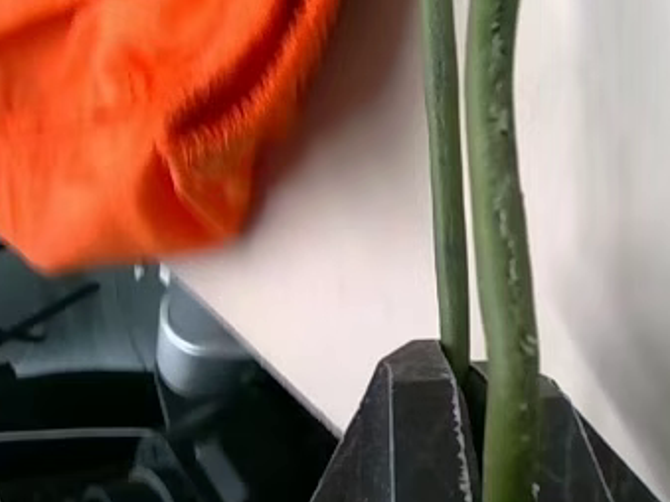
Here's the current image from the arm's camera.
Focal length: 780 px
[request] Point (232, 394) and point (637, 99): which is further from the camera?
[reply] Point (232, 394).
[request] Point (275, 350) and point (633, 392): which is further from the camera?
[reply] Point (275, 350).
[request] Estimate the true distance between point (633, 392) and point (275, 350).
[reply] 0.094 metres.
[request] distance from camera to point (591, 204)?
[reply] 0.117 metres.
